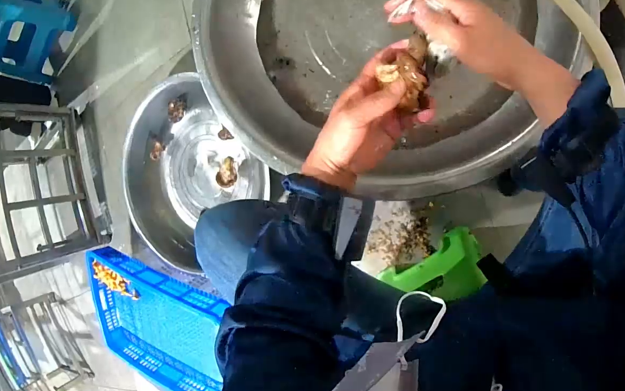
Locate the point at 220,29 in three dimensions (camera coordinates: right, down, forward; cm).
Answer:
(-19.9, -31.9, 58.3)

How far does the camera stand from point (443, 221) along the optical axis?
31.13 inches

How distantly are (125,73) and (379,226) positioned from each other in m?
1.039

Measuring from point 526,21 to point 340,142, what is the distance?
0.515m

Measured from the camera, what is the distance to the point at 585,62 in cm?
35.0

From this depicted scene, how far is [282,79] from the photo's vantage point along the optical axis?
660 millimetres

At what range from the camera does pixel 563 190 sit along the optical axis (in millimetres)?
271

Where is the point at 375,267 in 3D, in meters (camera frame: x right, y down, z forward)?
(0.165, 0.196, 0.868)

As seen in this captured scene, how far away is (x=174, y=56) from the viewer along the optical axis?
0.968 metres

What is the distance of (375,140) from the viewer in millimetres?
342

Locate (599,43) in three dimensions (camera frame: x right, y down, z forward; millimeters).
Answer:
(432, -226, 318)

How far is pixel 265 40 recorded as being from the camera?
0.658 m

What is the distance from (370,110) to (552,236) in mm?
286

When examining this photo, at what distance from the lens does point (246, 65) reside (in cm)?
62.2

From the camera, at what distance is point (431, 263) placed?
2.310 feet

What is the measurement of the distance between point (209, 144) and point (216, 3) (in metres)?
0.436
